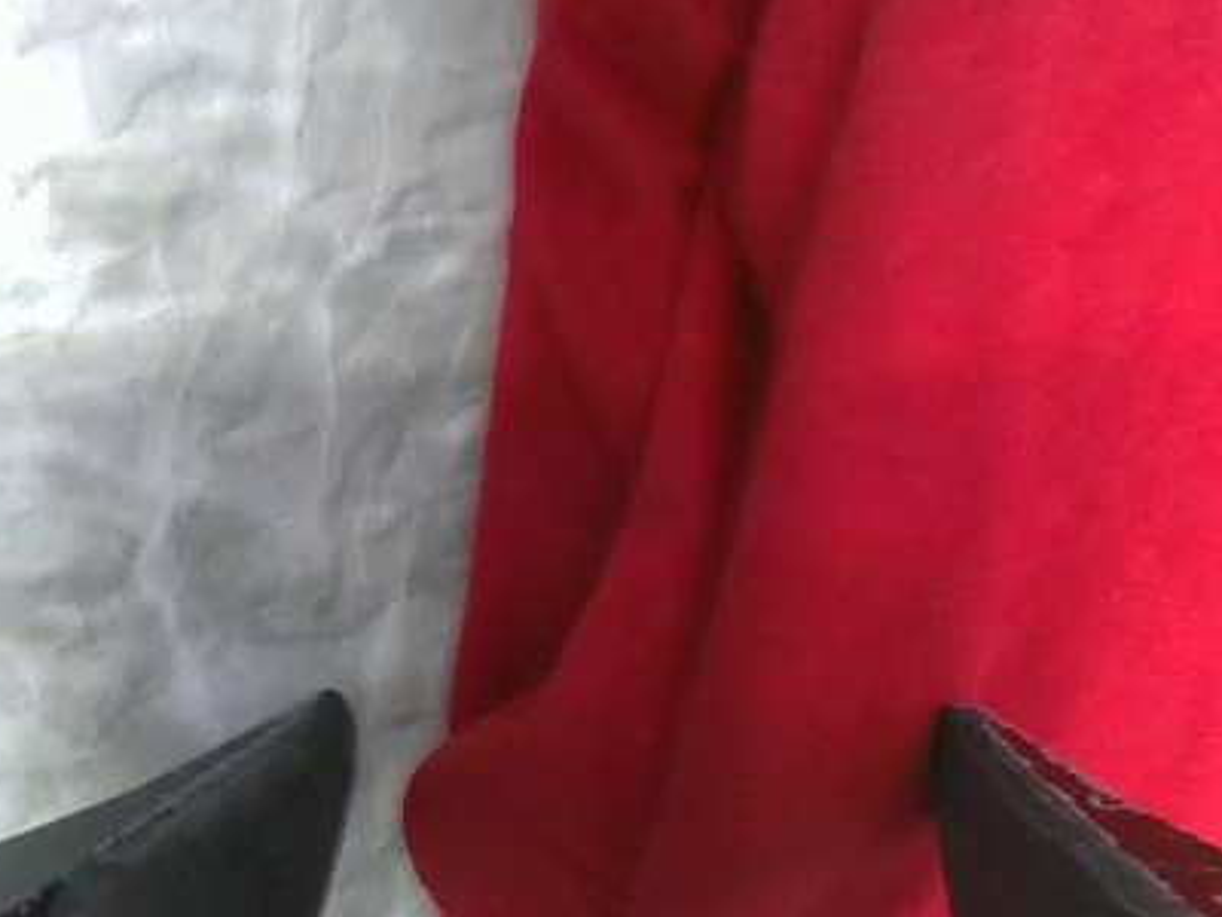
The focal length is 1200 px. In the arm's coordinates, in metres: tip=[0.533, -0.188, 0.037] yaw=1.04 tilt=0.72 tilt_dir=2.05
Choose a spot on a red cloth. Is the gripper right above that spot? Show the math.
Red cloth: at (1089, 279)
Going straight down, the gripper lands at: (632, 727)
Error right in the image ~ 0.063 m
Error up in the image ~ 0.053 m
Image right, in the arm's axes = (cos(yaw), sin(yaw)) = (cos(1.04), sin(1.04)) = (0.506, 0.862)
Image up, in the arm's axes = (-sin(yaw), cos(yaw)) = (-0.862, 0.506)
Move = error right * image right + error up * image up = 0.063 * (0.506, 0.862) + 0.053 * (-0.862, 0.506) = (-0.014, 0.081) m
Goal = tip + move = (0.533, -0.188) + (-0.014, 0.081) = (0.519, -0.107) m
Distance to move = sqrt((-0.014)**2 + 0.081**2) = 0.082 m
Lined up (within 0.02 m)? 0.082 >= 0.02, so no
